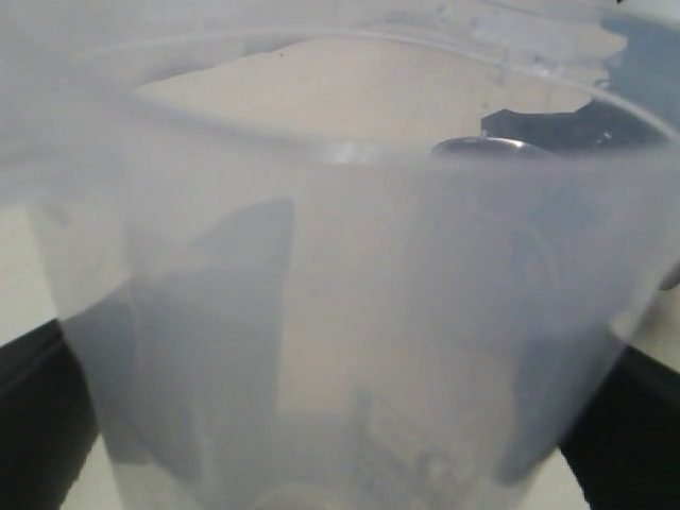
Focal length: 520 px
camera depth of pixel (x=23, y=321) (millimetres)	234
